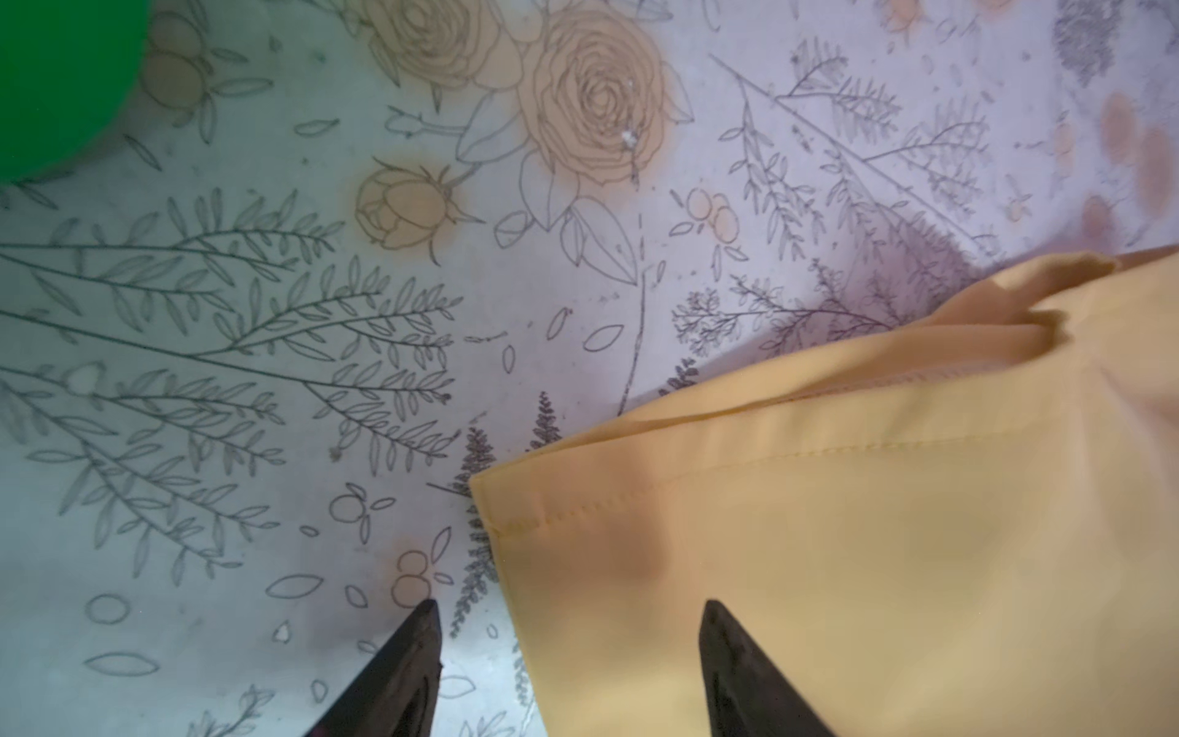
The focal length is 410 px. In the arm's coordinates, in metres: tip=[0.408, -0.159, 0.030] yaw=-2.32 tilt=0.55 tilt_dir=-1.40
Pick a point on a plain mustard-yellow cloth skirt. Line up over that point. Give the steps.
Plain mustard-yellow cloth skirt: at (915, 492)
Spot straight below the gripper: (562, 592)
Error right in the picture ~ 0.105 m
Error up in the picture ~ 0.017 m
Picture right, in the arm's axes = (cos(yaw), sin(yaw)) = (cos(-2.32), sin(-2.32)) = (-0.681, -0.732)
Picture up, in the arm's axes = (-sin(yaw), cos(yaw)) = (0.732, -0.681)
Move = error right * picture right + error up * picture up = 0.105 * (-0.681, -0.732) + 0.017 * (0.732, -0.681) = (-0.059, -0.088) m
New position = tip + move = (0.408, -0.159) + (-0.059, -0.088) = (0.349, -0.247) m
Length of the move = sqrt((-0.059)**2 + (-0.088)**2) = 0.106 m
Lined up already (within 0.02 m)? 0.106 >= 0.02, so no
